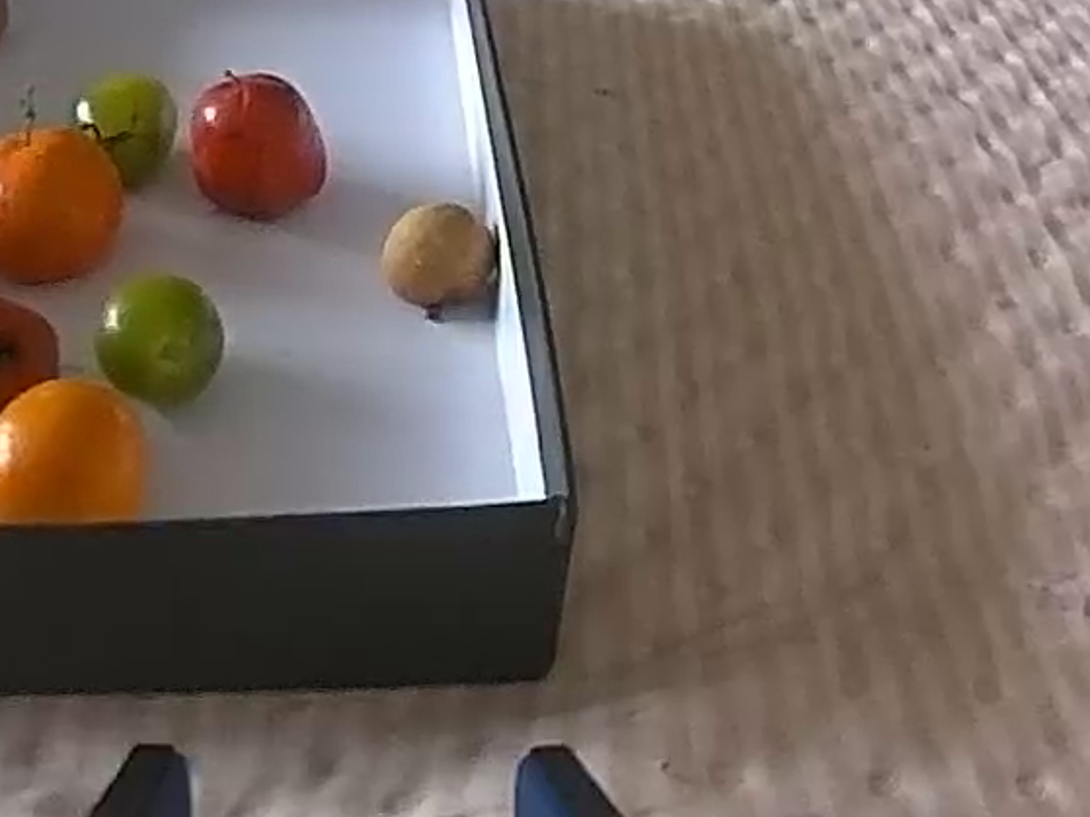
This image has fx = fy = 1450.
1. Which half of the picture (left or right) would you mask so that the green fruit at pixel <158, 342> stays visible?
Right
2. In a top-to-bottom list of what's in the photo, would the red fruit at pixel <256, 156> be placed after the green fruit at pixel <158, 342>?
No
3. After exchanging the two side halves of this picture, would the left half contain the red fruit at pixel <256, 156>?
No
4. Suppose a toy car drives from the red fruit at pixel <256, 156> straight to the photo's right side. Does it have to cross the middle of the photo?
Yes
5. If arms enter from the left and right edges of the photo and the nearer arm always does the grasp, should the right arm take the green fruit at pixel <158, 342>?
No
